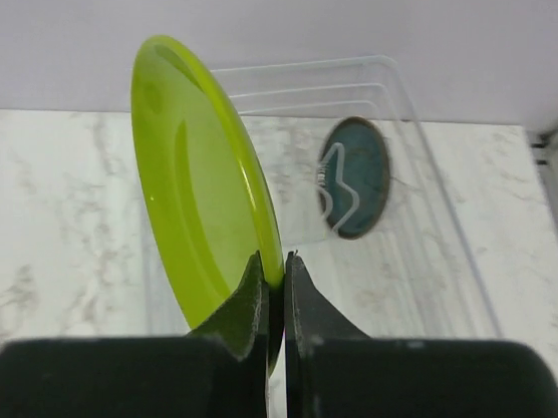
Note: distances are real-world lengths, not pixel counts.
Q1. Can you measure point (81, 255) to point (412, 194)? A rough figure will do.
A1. 42 centimeters

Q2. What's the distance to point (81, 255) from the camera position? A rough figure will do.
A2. 46 centimeters

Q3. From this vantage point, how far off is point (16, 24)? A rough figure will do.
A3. 41 centimeters

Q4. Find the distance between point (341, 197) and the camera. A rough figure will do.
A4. 45 centimeters

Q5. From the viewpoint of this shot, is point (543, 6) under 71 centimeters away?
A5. yes

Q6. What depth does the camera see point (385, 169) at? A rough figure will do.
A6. 39 centimeters

